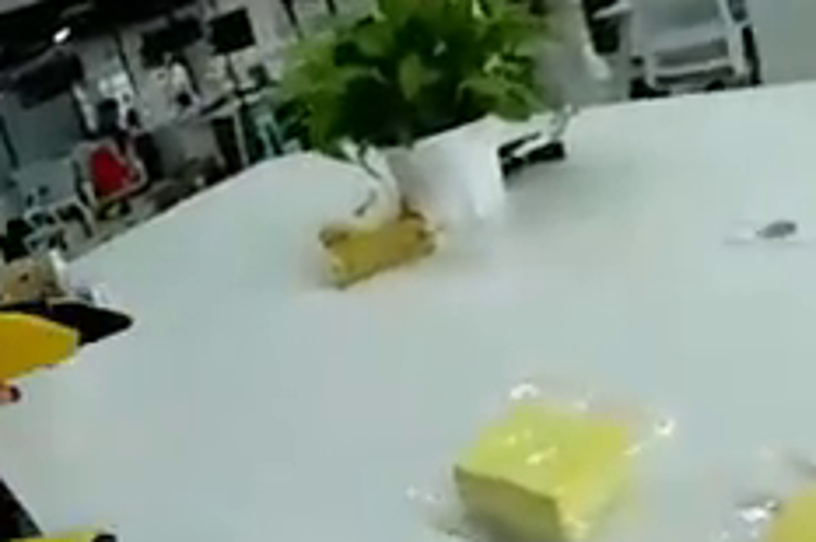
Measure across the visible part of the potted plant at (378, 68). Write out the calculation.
Actual span ≈ 26.3 cm
Edge pixels: (314, 41), (498, 118)
Apparent span = √((498 − 314)² + (118 − 41)²) = 199 px
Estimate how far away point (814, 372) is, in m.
0.456
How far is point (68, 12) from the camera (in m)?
5.421
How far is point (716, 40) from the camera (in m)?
3.379
